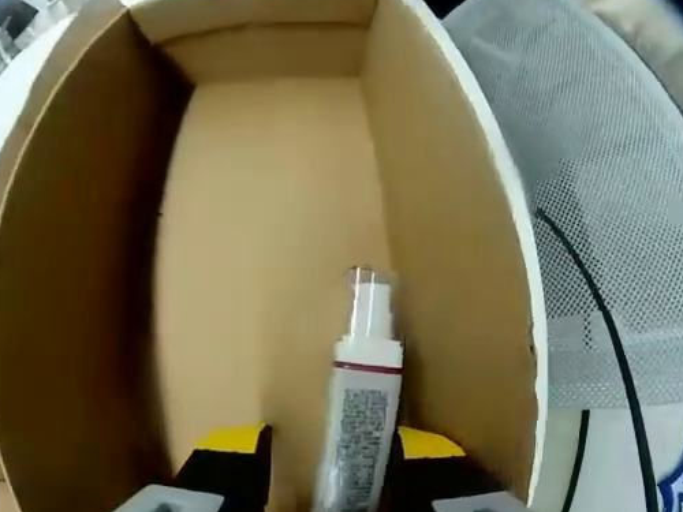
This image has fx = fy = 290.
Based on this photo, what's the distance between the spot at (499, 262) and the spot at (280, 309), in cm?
10.1
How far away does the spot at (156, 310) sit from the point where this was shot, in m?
0.124
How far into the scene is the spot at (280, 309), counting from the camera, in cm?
13.4
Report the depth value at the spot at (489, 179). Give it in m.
0.065
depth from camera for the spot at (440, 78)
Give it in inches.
3.1
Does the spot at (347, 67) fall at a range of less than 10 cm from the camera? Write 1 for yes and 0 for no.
0
